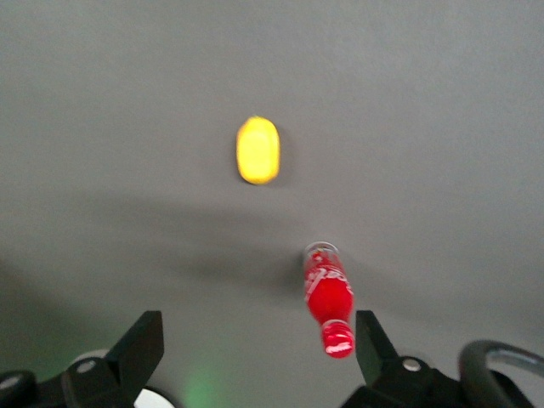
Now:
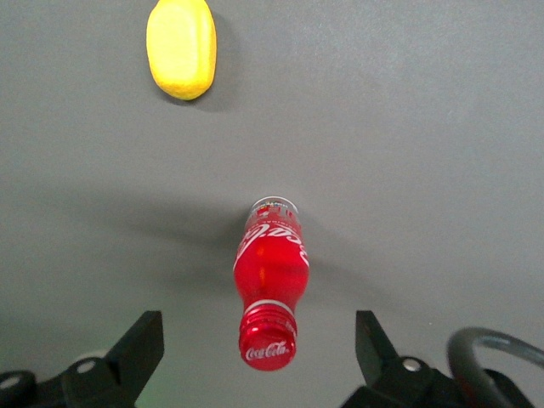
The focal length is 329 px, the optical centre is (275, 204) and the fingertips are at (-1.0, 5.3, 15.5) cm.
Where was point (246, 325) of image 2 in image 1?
[326, 334]
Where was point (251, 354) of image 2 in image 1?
[329, 349]
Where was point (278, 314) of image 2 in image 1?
[342, 327]
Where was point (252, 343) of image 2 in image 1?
[330, 343]
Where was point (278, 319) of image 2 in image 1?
[342, 330]
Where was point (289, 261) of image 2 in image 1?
[341, 293]
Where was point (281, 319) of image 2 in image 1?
[344, 329]
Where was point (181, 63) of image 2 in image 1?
[260, 165]
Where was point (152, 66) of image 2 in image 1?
[240, 168]
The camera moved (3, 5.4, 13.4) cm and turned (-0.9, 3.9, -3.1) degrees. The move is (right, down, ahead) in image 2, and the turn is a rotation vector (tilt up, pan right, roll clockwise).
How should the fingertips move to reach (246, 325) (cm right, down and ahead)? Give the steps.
Match in image 1: (326, 334)
Lens distortion: small
With the camera's turn undone = (326, 334) rotated by (0.9, -3.9, 3.1) degrees = (296, 329)
Parallax in x = 296 - 246 = 50 px
Pixels from centre = 296 - 275 = 21 px
Depth = (focal length * move right - pixels from centre * move ahead) / parallax = (329 * 3 - 21 * 13.4) / 50 = (987 - 281.4) / 50 = 705.6 / 50 = 14.1 cm
Right of the camera = (x - centre x) * depth / focal length = (246 - 275) * 14.1 / 329 = -1.2 cm
Down from the camera = (y - centre y) * depth / focal length = (325 - 204) * 14.1 / 329 = 5.2 cm
From the fingertips = (right, down, depth) - fingertips = (-1.2, 5.2, 14.1) - (-1.0, 5.3, 15.5) = (-0.2, -0.1, -1.4) cm
Between the fingers? yes
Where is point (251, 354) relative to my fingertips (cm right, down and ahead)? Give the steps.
Match in image 1: (329, 349)
Lens distortion: small
With the camera's turn undone = (329, 349) rotated by (0.9, -3.9, 3.1) degrees = (298, 344)
Parallax in x = 298 - 251 = 47 px
Pixels from centre = 298 - 275 = 23 px
Depth = (focal length * move right - pixels from centre * move ahead) / parallax = (329 * 3 - 23 * 13.4) / 47 = (987 - 308.2) / 47 = 678.8 / 47 = 14.4 cm
Right of the camera = (x - centre x) * depth / focal length = (251 - 275) * 14.4 / 329 = -1.1 cm
Down from the camera = (y - centre y) * depth / focal length = (354 - 204) * 14.4 / 329 = 6.6 cm
From the fingertips = (right, down, depth) - fingertips = (-1.1, 6.6, 14.4) - (-1.0, 5.3, 15.5) = (-0.1, 1.3, -1.1) cm
Between the fingers? maybe
